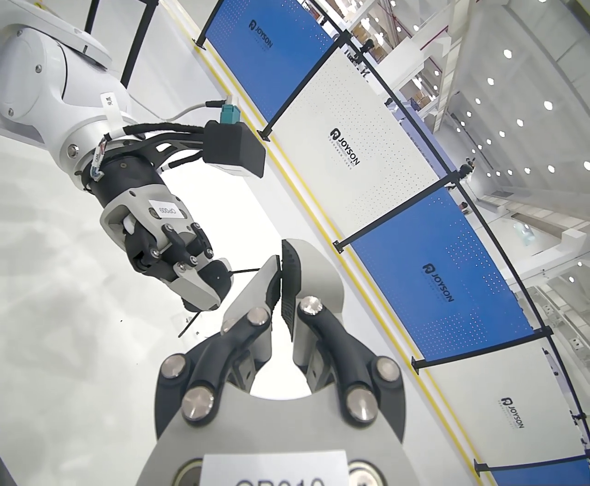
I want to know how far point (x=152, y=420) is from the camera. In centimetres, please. It's roughly 27.5 centimetres from the lens.
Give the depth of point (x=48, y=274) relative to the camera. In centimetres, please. Close to 27.1 centimetres.
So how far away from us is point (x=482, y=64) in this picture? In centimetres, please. Depth: 502.7 centimetres.
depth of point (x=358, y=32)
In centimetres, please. The camera is 493.5 centimetres from point (x=358, y=32).
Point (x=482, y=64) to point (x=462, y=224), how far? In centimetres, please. Straight line: 679.9 centimetres.
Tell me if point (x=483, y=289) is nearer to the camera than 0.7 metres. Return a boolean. False
